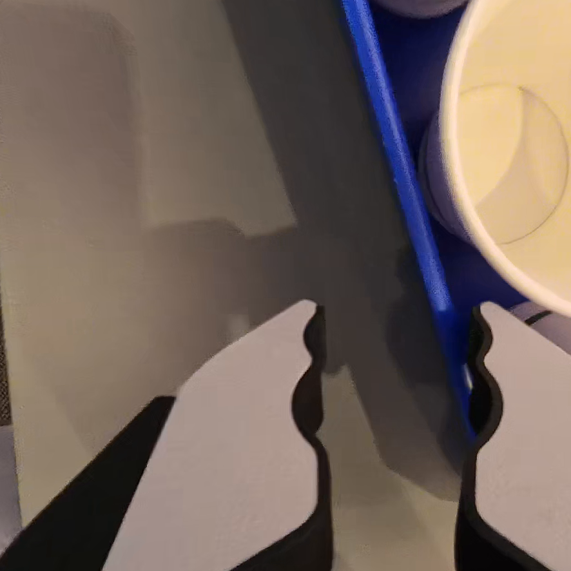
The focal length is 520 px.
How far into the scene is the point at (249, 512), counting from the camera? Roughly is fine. approx. 7 cm
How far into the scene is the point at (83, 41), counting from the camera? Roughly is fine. approx. 22 cm
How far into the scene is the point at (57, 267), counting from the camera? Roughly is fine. approx. 23 cm
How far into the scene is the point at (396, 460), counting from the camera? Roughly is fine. approx. 23 cm
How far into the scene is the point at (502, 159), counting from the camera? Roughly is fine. approx. 20 cm
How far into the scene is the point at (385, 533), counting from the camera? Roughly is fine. approx. 23 cm
